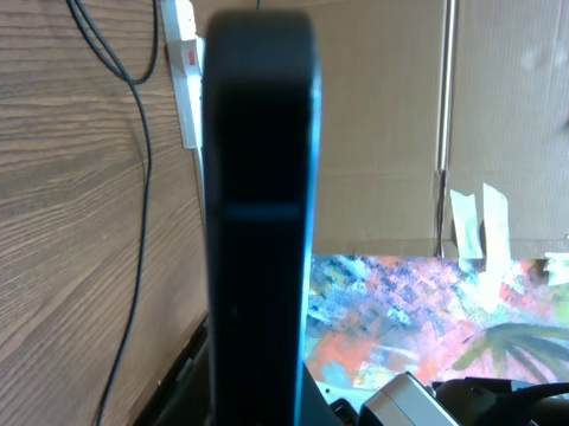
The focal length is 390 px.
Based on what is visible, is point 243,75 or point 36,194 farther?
point 36,194

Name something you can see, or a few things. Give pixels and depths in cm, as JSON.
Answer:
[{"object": "phone", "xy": [259, 213], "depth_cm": 5.1}, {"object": "socket", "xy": [187, 71], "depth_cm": 51.8}]

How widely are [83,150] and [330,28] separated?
667 millimetres

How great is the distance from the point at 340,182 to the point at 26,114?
0.75m

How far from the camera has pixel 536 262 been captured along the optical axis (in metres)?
0.95

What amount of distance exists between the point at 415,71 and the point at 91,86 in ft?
2.29

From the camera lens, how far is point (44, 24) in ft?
1.01

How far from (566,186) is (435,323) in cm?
44.7

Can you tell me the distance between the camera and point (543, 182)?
0.88 m

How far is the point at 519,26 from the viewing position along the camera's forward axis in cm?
79.4

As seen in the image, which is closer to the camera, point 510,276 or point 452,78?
point 452,78

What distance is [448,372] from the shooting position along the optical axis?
3.583 ft

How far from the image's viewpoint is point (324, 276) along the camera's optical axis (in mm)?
1069

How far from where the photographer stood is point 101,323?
0.38 meters

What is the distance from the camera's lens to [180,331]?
55.3 centimetres

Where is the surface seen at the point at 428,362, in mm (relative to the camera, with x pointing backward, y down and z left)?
(-1094, 417, -397)

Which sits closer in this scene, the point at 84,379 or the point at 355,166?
the point at 84,379

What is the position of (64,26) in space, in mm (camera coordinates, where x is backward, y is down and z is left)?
(-331, -168, 198)
